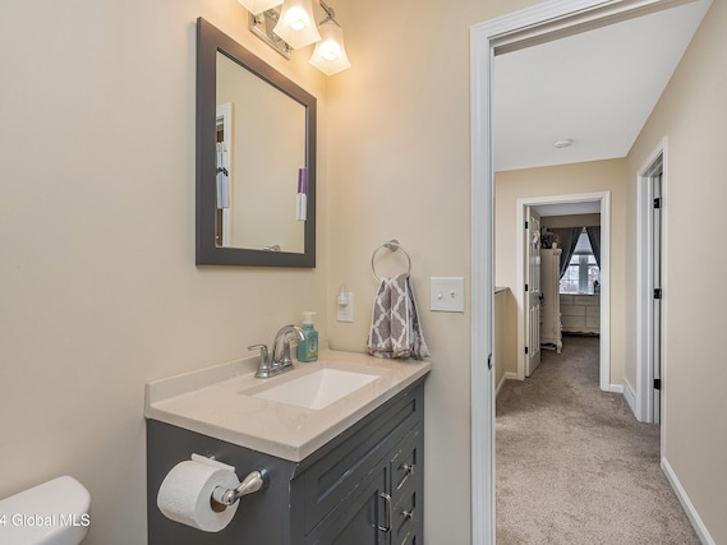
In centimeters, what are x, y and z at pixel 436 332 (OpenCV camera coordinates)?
(27, 22, 136)

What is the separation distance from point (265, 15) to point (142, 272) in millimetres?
974

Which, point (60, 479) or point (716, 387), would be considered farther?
point (716, 387)

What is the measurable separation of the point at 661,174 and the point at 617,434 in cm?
200

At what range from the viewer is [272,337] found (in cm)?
134

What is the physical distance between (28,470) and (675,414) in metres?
2.78

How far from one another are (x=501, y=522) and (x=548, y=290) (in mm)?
4588

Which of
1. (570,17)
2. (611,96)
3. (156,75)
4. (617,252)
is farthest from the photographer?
(617,252)

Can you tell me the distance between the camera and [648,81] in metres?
2.26

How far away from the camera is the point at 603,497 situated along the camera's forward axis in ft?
6.45

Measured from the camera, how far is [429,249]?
1.38 m

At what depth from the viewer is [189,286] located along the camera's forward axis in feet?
3.49

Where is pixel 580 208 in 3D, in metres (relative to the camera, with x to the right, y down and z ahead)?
(3.36, -0.98, 5.62)

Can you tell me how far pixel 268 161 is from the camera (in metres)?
1.35

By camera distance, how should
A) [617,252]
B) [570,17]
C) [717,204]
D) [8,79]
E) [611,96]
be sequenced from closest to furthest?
[8,79] < [570,17] < [717,204] < [611,96] < [617,252]

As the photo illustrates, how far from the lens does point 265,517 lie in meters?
0.77

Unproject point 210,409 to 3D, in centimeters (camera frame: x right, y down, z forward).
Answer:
(-38, 34, 92)

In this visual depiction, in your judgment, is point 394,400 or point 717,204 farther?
point 717,204

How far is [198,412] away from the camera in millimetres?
894

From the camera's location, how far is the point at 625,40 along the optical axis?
6.15 ft

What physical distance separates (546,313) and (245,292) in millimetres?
5541

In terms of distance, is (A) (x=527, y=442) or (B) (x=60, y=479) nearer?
(B) (x=60, y=479)

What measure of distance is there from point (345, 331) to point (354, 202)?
55 cm
